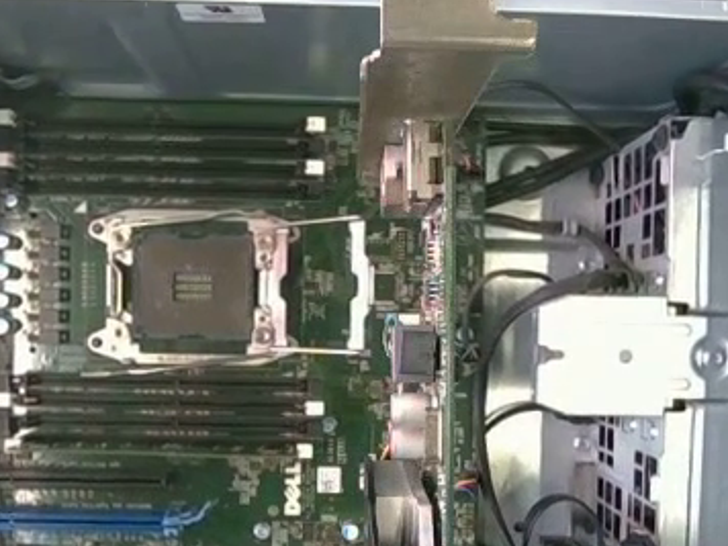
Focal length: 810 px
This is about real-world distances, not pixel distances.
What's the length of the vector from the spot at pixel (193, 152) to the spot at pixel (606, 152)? That's roughly 0.205 m.
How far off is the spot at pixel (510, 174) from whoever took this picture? About 0.419 m.
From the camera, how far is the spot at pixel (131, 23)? It's about 0.306 m away.
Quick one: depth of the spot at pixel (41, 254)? Looks like 0.399 m.
